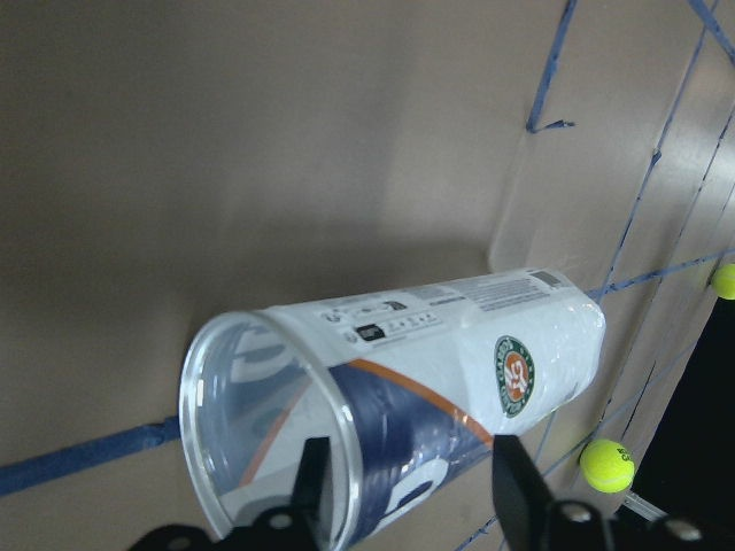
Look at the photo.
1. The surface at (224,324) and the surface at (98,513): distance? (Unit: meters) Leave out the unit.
0.079
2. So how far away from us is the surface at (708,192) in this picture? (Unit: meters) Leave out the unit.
0.680
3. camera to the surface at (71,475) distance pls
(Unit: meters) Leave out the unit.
0.158
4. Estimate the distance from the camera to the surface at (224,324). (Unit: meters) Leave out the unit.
0.157
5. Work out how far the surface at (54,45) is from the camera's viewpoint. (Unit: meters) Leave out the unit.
0.115
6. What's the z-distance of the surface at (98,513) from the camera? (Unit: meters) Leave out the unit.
0.171
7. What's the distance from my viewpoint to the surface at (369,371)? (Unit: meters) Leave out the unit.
0.145
